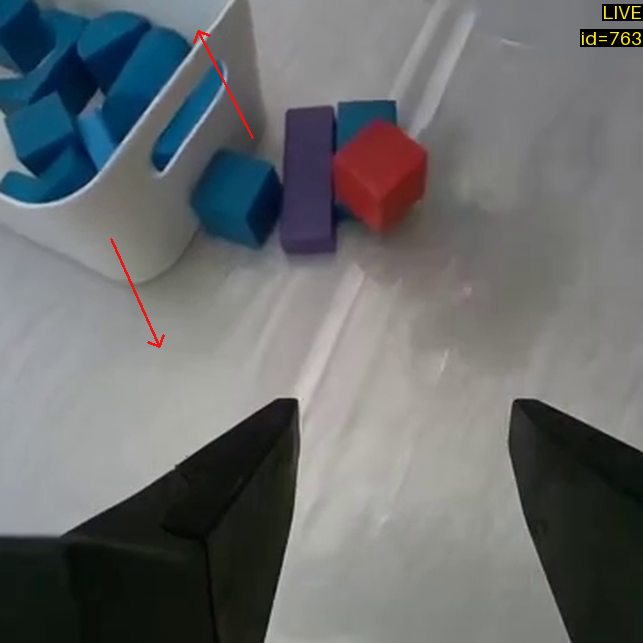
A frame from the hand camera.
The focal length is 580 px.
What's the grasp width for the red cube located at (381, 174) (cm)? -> approximately 4.1 cm
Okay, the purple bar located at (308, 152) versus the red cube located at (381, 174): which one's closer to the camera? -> the red cube
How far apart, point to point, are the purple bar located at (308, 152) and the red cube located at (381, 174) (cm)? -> approximately 5.8 cm
